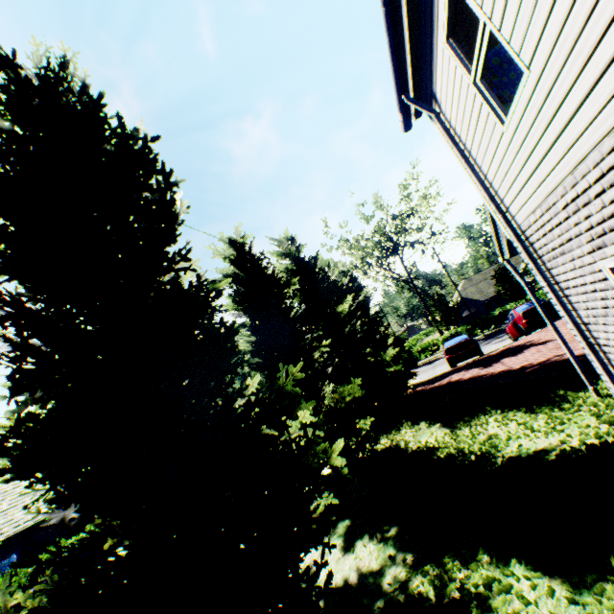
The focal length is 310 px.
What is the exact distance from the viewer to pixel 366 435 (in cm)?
967

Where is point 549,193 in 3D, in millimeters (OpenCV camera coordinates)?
(2913, -1367, 3691)

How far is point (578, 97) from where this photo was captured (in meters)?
2.57

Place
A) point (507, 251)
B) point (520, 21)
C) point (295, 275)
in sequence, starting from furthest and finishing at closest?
point (295, 275) → point (507, 251) → point (520, 21)

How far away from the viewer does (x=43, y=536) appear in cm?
1819

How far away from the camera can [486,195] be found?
521 centimetres

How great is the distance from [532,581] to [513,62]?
783 cm

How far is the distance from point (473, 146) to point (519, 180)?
47.3 inches

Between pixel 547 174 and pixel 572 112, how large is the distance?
93 centimetres

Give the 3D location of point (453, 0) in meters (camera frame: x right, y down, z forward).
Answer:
(1.74, -3.64, 3.64)

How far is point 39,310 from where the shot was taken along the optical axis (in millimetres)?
5750

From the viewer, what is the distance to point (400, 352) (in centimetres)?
1919

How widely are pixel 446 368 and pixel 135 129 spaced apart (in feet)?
87.0

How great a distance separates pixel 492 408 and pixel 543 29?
8.17m

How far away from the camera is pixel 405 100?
19.0ft

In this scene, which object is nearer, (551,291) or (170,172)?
(551,291)

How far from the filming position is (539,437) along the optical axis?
19.6 feet

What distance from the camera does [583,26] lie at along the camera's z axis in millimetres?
2207

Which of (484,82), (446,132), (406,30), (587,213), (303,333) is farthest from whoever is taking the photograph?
(303,333)

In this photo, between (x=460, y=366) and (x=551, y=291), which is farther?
(x=460, y=366)

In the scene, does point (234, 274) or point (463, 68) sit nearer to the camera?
point (463, 68)

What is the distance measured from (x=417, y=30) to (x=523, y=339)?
45.0 feet

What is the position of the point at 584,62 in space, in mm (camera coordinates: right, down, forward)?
(2126, -1869, 2350)
